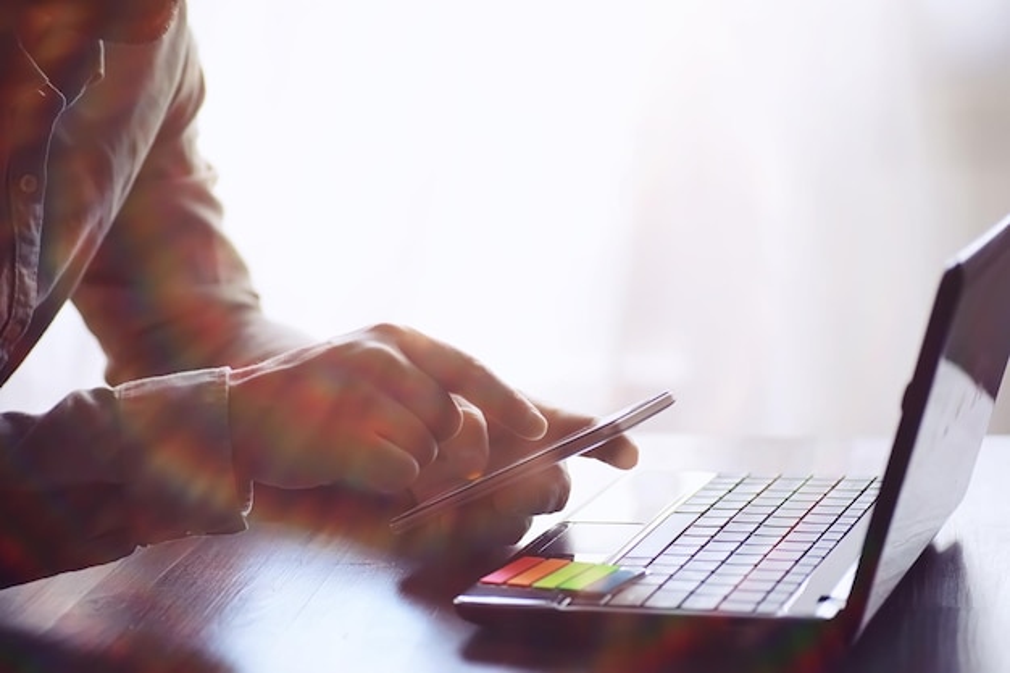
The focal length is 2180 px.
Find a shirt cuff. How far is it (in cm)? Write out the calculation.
Pixel: (179, 457)
Edge pixels: (168, 375), (191, 535)
Span in pixels = √((191 - 168)² + (535 - 375)²) = 162 px
Real span ≈ 8.5 cm
Distance from the camera = focal length · real span / span in pixels = 2180 · 8.5 / 162 = 114.4 cm
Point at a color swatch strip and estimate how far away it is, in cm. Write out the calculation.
Pixel: (560, 575)
Edge pixels: (483, 576), (639, 575)
Span in pixels = √((639 - 483)² + (576 - 575)²) = 156 px
Real span ≈ 7.2 cm
Distance from the camera = focal length · real span / span in pixels = 2180 · 7.2 / 156 = 100.6 cm
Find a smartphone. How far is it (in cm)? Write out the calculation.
Pixel: (534, 460)
Edge pixels: (392, 528), (670, 399)
Span in pixels = √((670 - 392)² + (528 - 399)²) = 306 px
Real span ≈ 15.6 cm
Distance from the camera = focal length · real span / span in pixels = 2180 · 15.6 / 306 = 111.1 cm
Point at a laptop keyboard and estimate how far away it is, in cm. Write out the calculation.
Pixel: (742, 543)
Edge pixels: (607, 601), (878, 488)
Span in pixels = √((878 - 607)² + (601 - 488)²) = 294 px
Real span ≈ 14.2 cm
Distance from the camera = focal length · real span / span in pixels = 2180 · 14.2 / 294 = 105.3 cm
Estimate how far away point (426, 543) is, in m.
1.149
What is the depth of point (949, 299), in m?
0.864
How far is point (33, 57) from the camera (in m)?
1.317
